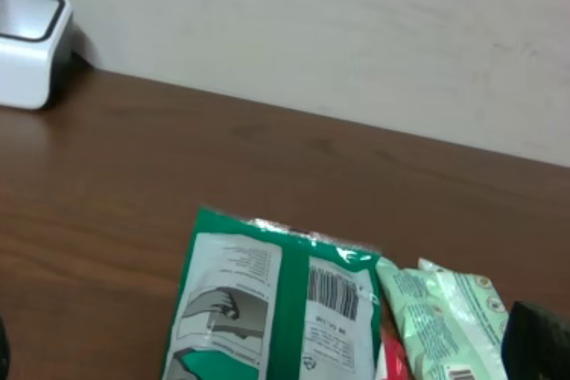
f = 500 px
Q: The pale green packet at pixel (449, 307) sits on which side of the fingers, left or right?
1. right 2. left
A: 1. right
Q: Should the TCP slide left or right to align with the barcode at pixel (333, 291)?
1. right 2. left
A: 1. right
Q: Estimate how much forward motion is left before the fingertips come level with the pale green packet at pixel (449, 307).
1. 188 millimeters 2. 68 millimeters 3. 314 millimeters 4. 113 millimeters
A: 1. 188 millimeters
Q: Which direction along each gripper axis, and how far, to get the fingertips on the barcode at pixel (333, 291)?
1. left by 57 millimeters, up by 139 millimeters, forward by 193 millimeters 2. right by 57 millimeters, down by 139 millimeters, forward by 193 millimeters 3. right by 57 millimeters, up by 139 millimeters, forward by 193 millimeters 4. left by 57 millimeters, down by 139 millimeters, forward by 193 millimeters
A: 2. right by 57 millimeters, down by 139 millimeters, forward by 193 millimeters
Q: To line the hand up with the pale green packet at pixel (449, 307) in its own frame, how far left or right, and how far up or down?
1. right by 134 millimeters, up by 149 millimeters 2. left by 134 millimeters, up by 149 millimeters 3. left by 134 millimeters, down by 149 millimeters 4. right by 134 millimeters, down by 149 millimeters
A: 4. right by 134 millimeters, down by 149 millimeters
